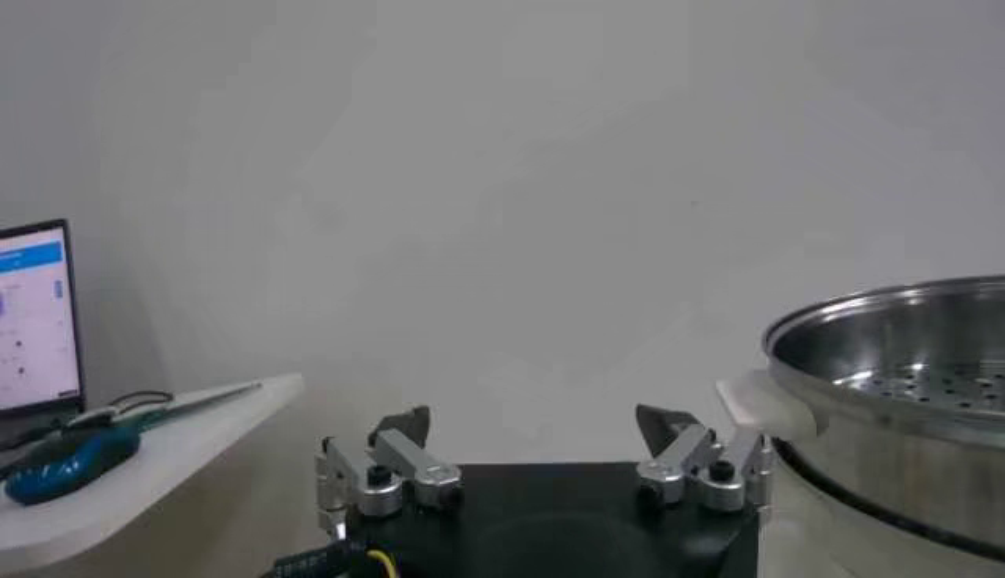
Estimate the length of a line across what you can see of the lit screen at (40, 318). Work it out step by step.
Real span: about 21.1 cm
Endpoints: (40, 233), (40, 402)
Span in pixels = 402 - 233 = 169 px
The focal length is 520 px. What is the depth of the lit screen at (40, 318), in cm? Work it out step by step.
Depth = focal length * real span / span in pixels = 520 * 21.1 / 169 = 64.9 cm
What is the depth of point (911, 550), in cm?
26.4
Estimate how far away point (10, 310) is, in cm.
63.7
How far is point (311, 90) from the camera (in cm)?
64.2
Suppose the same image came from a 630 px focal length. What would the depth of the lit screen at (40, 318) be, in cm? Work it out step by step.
Depth = focal length * real span / span in pixels = 630 * 21.1 / 169 = 78.7 cm
